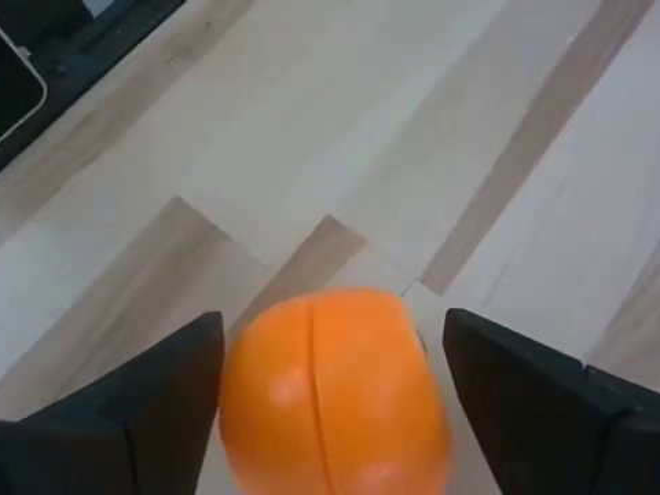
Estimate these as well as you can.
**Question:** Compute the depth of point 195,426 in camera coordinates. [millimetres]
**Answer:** about 82 millimetres

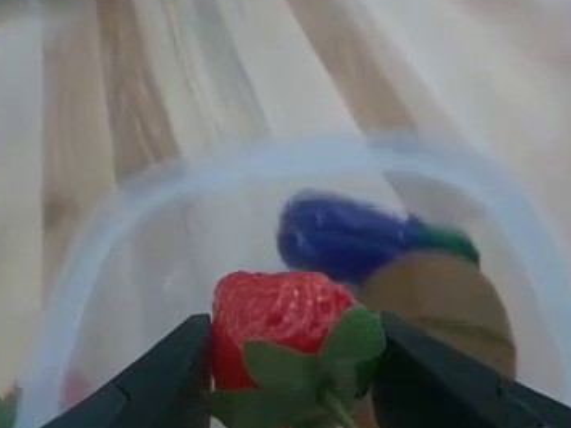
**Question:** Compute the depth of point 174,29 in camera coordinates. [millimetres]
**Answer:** about 366 millimetres

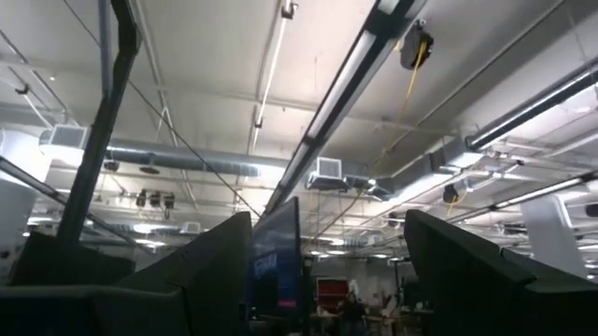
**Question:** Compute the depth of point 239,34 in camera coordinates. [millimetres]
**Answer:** about 2518 millimetres

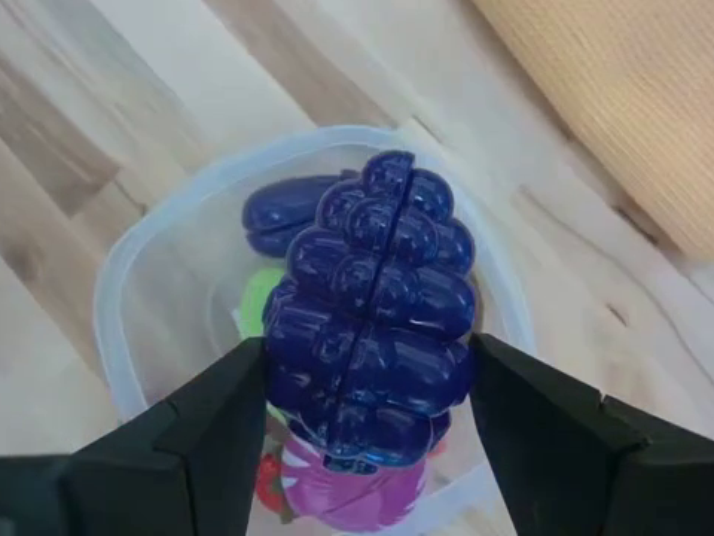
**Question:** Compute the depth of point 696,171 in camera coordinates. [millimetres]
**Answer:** about 216 millimetres

